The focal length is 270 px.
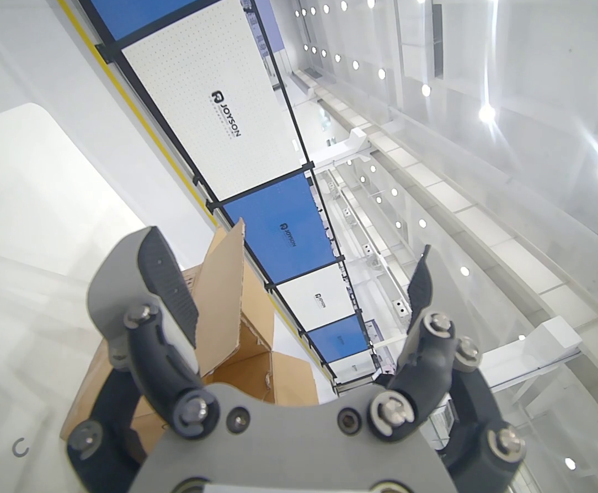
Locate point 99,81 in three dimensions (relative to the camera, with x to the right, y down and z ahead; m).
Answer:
(-1.372, -1.128, 1.652)

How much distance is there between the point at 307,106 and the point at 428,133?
3498mm

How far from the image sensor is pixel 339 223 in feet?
24.221

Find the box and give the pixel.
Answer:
(234, 325)

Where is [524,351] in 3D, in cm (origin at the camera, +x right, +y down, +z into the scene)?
(433.4, 202.7, 497.5)

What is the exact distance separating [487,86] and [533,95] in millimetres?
741

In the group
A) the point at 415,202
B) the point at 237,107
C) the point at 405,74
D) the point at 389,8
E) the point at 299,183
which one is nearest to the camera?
the point at 237,107

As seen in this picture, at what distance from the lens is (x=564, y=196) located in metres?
3.697

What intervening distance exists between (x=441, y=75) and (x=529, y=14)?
1.883 m

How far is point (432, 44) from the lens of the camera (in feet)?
13.987

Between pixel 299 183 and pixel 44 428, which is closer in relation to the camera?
pixel 44 428

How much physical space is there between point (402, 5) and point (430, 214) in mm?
4239

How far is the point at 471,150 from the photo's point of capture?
190.57 inches

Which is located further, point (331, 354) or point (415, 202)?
point (415, 202)

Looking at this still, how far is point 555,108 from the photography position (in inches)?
120.38

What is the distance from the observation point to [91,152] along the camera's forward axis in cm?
141.9

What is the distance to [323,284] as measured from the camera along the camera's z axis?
4.126m

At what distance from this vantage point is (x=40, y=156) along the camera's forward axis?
38.5 cm
